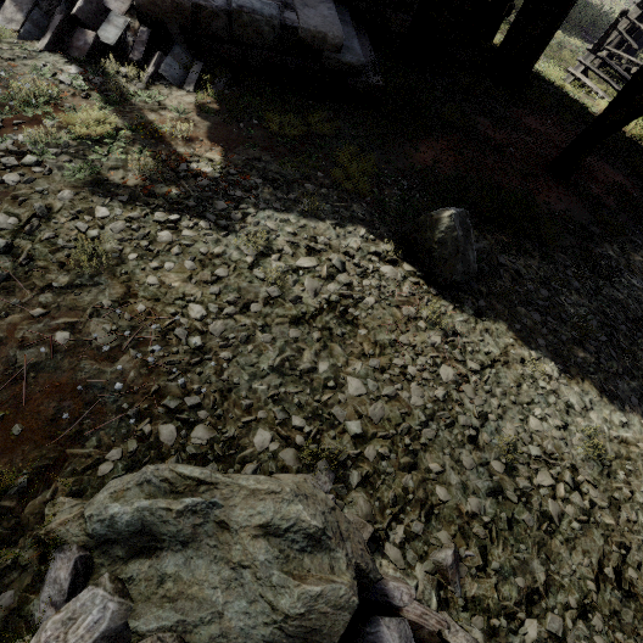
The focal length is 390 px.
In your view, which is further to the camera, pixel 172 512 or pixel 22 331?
pixel 22 331

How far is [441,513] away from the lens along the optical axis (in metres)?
3.53

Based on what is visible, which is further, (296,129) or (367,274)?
(296,129)

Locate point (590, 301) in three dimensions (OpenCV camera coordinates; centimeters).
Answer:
(448, -32, 631)

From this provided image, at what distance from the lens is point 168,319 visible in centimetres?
403

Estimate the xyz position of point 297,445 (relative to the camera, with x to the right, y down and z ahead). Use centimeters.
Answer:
(-21, 115, 356)

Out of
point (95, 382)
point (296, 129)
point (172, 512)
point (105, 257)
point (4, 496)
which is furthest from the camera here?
point (296, 129)

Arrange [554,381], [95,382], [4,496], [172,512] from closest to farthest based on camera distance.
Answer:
[172,512]
[4,496]
[95,382]
[554,381]

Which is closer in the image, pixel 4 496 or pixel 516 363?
pixel 4 496

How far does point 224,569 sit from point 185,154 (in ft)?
17.3

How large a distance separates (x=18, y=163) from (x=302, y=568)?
543cm

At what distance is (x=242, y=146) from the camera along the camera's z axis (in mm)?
6220

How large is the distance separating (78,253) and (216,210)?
171cm

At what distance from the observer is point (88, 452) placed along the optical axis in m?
3.11

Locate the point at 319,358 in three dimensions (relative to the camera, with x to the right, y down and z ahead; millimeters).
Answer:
(-11, 411, 4205)

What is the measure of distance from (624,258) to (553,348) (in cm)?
387

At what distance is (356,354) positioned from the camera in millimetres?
4363

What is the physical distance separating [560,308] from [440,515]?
13.7ft

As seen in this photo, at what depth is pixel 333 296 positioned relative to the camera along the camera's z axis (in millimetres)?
4753

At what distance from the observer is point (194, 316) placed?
411cm

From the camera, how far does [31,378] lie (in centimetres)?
337

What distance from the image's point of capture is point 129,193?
16.4 ft

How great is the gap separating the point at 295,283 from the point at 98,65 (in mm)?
5117
